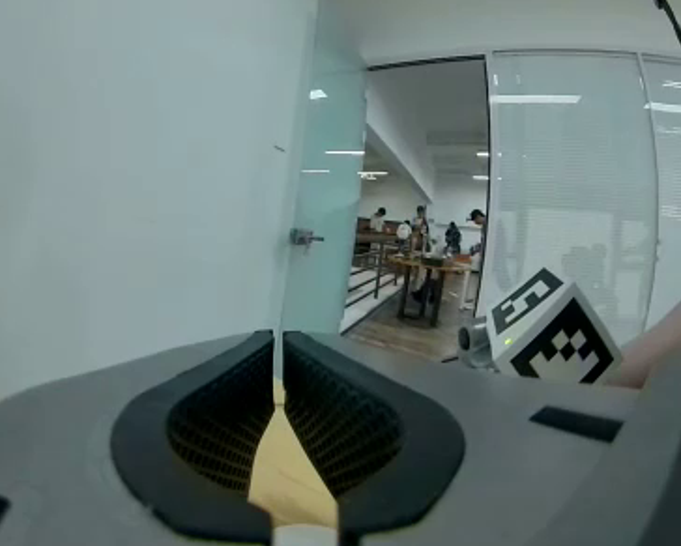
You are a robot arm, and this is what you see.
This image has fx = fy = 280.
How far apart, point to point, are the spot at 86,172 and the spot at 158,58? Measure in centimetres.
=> ~40.6 cm.
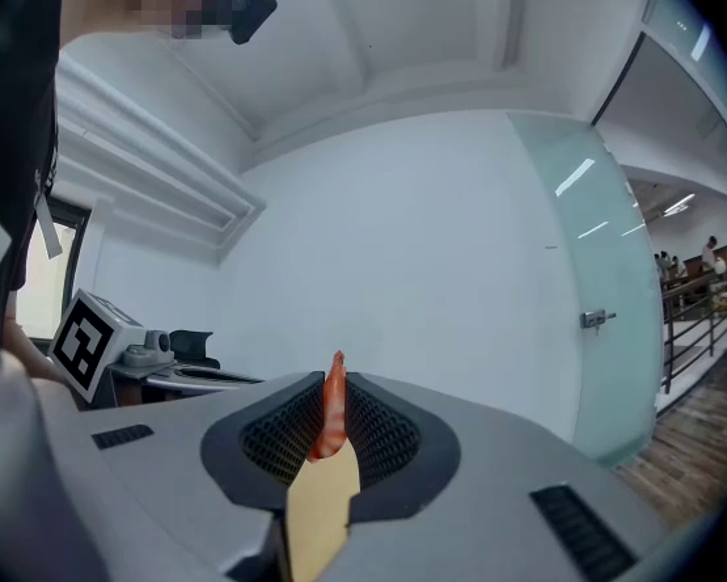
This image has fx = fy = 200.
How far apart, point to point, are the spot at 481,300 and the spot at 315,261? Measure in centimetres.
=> ~95.5 cm.
